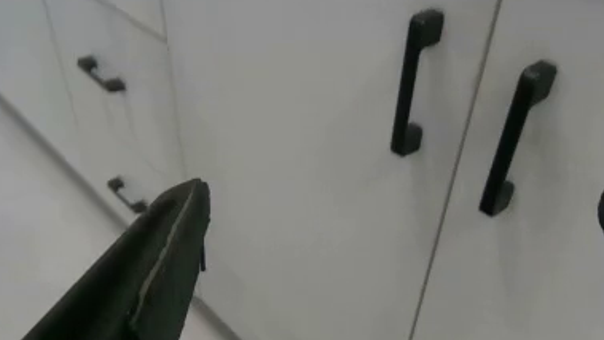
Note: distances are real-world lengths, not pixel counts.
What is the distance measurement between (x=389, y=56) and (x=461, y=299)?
20.1 cm

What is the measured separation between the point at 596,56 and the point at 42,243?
1114 millimetres

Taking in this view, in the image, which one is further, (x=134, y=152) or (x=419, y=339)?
(x=134, y=152)

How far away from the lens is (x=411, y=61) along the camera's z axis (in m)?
0.343

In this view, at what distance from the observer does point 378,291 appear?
49.6 centimetres

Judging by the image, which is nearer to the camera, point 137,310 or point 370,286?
point 137,310

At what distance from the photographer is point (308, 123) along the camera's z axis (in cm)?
48.9

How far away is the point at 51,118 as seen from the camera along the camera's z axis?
1.148m

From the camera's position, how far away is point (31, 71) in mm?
1129

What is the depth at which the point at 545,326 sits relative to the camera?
13.89 inches

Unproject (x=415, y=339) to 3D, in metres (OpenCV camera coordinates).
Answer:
(0.107, 0.160, 0.477)

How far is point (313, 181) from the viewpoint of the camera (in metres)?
0.515

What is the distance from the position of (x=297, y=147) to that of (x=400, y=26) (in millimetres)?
183

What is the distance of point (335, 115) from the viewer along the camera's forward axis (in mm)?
455

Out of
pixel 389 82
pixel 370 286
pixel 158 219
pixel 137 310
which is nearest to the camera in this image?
pixel 137 310

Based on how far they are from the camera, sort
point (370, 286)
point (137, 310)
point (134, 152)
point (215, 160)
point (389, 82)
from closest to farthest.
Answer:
point (137, 310), point (389, 82), point (370, 286), point (215, 160), point (134, 152)

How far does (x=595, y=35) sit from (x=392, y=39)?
0.144 meters

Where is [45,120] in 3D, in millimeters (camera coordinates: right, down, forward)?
(-533, -101, 1195)

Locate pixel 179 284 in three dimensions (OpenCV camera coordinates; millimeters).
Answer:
(-24, 23, 109)

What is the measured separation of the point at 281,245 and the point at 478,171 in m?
0.306

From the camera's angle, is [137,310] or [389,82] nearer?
[137,310]

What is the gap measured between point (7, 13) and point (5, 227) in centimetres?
42.4

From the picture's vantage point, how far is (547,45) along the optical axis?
0.289 m
